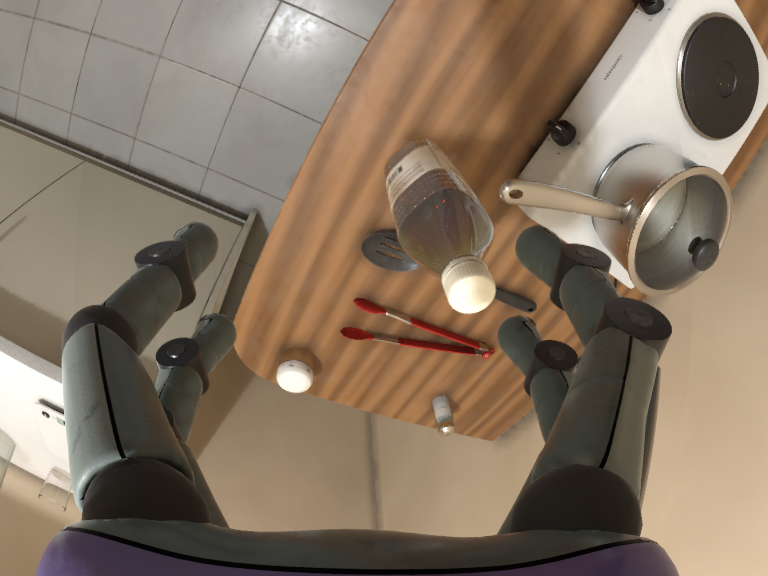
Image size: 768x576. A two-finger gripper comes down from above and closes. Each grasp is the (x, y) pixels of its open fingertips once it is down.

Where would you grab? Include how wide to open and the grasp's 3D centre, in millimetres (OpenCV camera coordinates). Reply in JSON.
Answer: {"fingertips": [[408, 348], [433, 313]], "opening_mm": 87, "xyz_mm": [62, 73, 662]}

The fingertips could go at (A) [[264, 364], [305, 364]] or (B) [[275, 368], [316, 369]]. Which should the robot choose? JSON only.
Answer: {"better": "B", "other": "finger_hits_object"}

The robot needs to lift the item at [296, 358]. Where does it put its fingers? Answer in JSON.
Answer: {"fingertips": [[272, 365], [318, 372]]}

